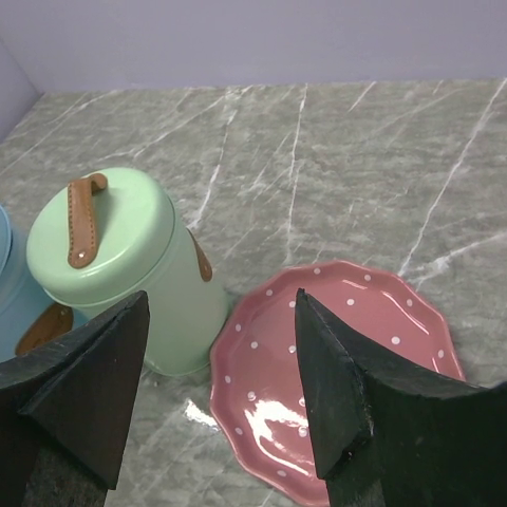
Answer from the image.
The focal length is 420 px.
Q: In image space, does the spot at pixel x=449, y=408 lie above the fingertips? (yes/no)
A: No.
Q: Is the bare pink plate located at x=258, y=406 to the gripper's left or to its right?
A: The answer is right.
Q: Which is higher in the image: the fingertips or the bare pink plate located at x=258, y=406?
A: In the image, the fingertips appear higher than the bare pink plate located at x=258, y=406.
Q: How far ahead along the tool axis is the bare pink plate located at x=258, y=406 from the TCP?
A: Around 3.9 centimeters forward.
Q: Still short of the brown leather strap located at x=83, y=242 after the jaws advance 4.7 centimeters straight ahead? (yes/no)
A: Yes
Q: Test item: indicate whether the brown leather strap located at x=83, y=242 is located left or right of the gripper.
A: Easy: left.
